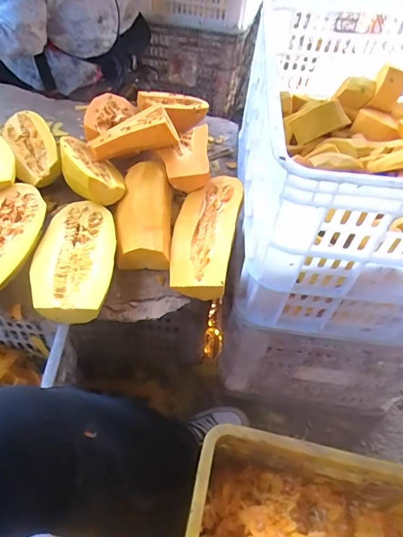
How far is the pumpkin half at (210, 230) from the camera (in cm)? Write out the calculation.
Edge pixels: (216, 176), (192, 297)
Actual size ≈ 19.5 cm
Size in pixels = sqrt((216 - 192)^2 + (297 - 176)^2) = 123 px
Focal length ≈ 420 px
Distance = focal length * actual size / size in pixels = 420 * 19.5 / 123 = 66.6 cm
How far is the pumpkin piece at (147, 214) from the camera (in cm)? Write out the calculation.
Edge pixels: (144, 161), (142, 269)
Actual size ≈ 18.1 cm
Size in pixels = sqrt((144 - 142)^2 + (269 - 161)^2) = 108 px
Distance = focal length * actual size / size in pixels = 420 * 18.1 / 108 = 70.4 cm
